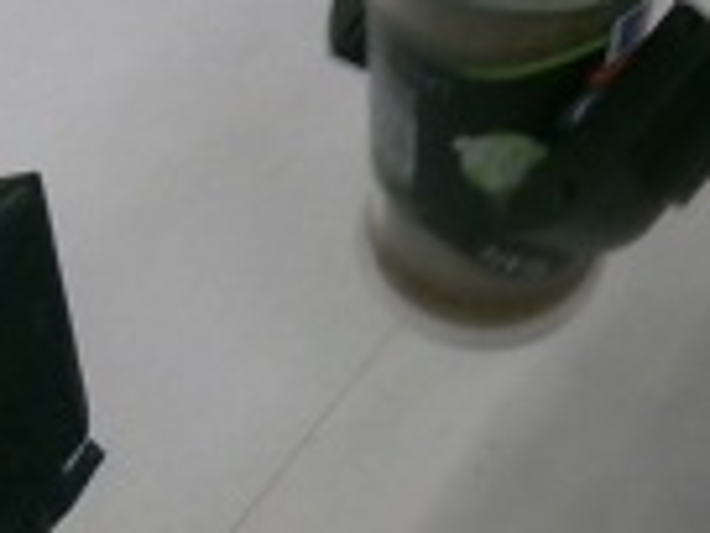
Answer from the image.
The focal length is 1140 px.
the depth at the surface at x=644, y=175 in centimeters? 15.4cm
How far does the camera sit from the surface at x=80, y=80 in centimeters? 33.0cm
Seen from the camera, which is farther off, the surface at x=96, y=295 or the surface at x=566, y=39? The surface at x=96, y=295
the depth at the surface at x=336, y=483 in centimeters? 25.6cm
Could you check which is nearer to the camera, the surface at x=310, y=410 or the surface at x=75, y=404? The surface at x=75, y=404
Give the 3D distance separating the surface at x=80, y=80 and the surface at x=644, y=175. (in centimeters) 21.2cm
